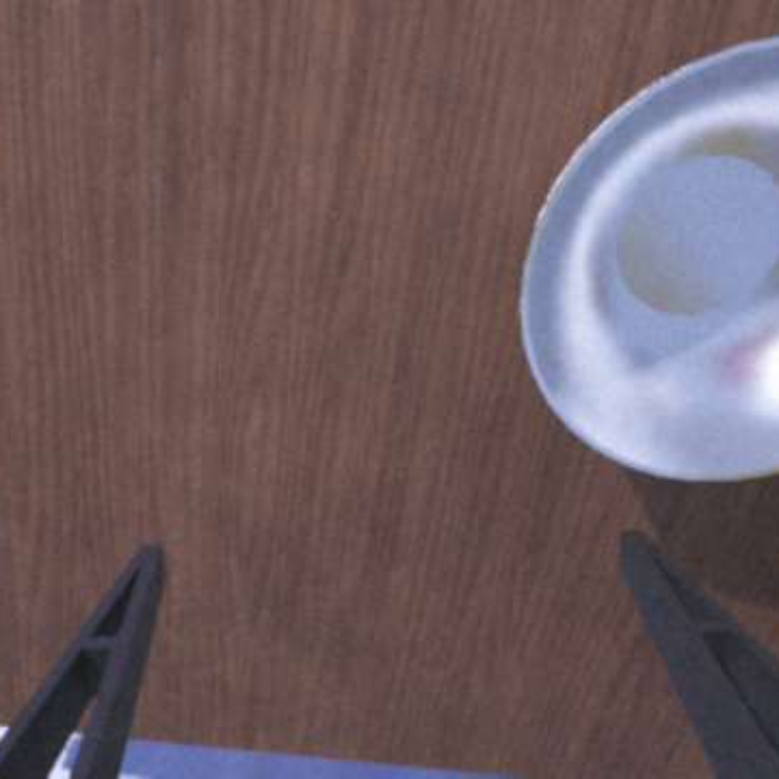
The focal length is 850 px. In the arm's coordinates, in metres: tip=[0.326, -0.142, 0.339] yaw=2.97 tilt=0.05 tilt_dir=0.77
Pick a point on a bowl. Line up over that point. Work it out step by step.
Bowl: pixel (764, 256)
Going straight down, the gripper lands at: (365, 194)
Offset right in the image ≈ 0.196 m
Offset up in the image ≈ -0.035 m
Image right, in the arm's axes = (cos(yaw), sin(yaw)) = (cos(2.97), sin(2.97)) = (-0.985, 0.171)
Image up, in the arm's axes = (-sin(yaw), cos(yaw)) = (-0.171, -0.985)
Move = offset right · image right + offset up · image up = 0.196 · (-0.985, 0.171) + (-0.035) · (-0.171, -0.985) = (-0.187, 0.068) m
Target = tip + move = (0.326, -0.142) + (-0.187, 0.068) = (0.139, -0.074) m
Length of the move = √((-0.187)² + 0.068²) = 0.199 m
Lined up to begin with (within 0.02 m)? 0.199 ≥ 0.02, so no
